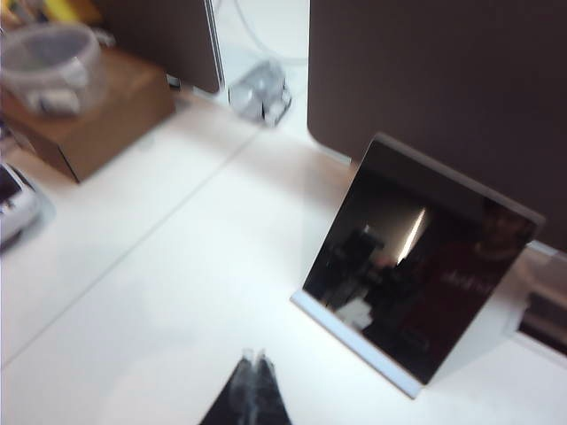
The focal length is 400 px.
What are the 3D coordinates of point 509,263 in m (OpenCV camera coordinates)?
(0.223, 0.053, 0.409)

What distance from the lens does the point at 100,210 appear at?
64.9 cm

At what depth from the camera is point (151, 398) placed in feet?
1.558

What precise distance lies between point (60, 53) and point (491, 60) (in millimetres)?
654

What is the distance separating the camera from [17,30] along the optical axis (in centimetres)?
66.7

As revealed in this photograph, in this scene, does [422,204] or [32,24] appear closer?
[422,204]

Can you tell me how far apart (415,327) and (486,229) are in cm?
14.2

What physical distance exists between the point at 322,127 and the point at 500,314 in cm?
37.9

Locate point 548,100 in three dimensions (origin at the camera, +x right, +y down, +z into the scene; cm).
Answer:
(27.6, -11.8, 42.9)

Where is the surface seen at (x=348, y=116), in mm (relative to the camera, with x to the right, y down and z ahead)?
(91, -144, 614)

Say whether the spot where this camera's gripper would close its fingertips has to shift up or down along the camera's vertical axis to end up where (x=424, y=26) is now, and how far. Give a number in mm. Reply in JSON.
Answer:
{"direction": "up", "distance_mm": 243}

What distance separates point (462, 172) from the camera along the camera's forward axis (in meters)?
0.563

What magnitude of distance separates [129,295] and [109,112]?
0.308 meters

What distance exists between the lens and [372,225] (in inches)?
19.03

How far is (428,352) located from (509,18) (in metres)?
0.365

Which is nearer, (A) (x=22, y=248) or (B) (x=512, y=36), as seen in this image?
(B) (x=512, y=36)

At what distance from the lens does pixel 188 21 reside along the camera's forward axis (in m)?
0.667

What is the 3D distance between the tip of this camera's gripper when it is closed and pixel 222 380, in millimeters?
431

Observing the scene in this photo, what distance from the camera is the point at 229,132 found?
29.91 inches

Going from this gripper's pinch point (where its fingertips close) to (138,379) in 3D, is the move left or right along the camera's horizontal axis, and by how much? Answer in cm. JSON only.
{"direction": "left", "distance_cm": 17.2}

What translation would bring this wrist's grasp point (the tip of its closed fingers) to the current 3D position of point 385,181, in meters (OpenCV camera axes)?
(0.121, -0.071, 0.368)

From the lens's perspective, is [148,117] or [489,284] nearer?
[489,284]

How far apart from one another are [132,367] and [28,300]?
0.187 metres

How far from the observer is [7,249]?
0.606 metres

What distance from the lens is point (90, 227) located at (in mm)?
629
